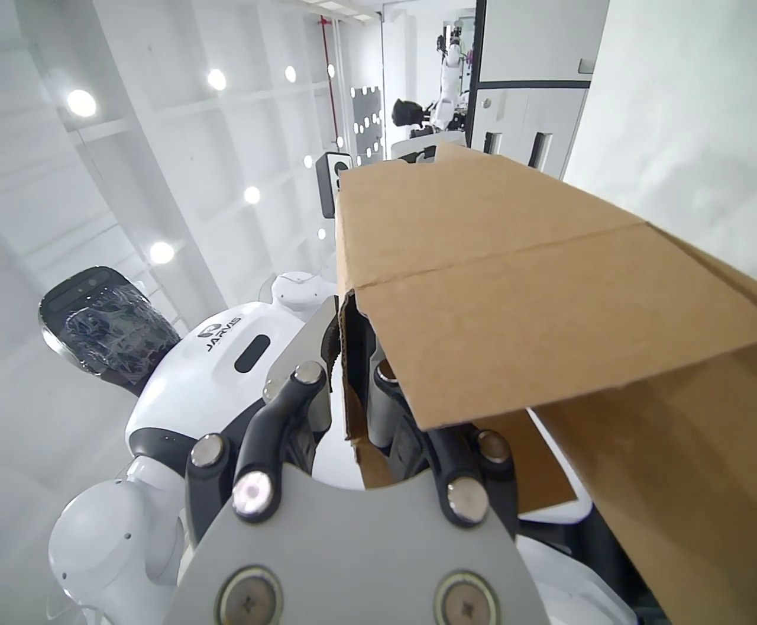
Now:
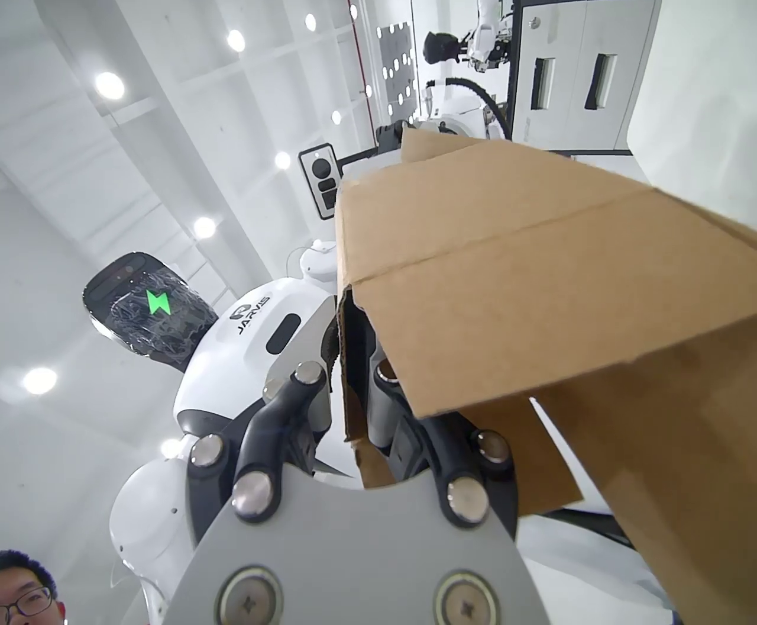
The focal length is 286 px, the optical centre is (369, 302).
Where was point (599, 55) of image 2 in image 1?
[538, 134]
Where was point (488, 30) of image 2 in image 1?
[448, 103]
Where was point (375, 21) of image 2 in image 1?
[349, 81]
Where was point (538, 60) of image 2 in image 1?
[488, 134]
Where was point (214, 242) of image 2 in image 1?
[171, 269]
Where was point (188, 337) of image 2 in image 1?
[147, 356]
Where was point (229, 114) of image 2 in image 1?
[201, 146]
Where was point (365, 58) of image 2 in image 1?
[338, 113]
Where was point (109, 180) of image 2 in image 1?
[64, 196]
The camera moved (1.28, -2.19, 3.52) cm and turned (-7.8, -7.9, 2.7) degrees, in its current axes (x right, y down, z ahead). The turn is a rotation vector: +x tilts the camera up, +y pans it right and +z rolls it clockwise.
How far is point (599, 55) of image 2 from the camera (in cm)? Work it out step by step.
Match in image 1: (538, 134)
Lens distortion: too large to triangulate
Depth ≈ 58.2 cm
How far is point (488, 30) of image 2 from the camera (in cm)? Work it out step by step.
Match in image 1: (448, 103)
Lens distortion: too large to triangulate
Depth ≈ 131.1 cm
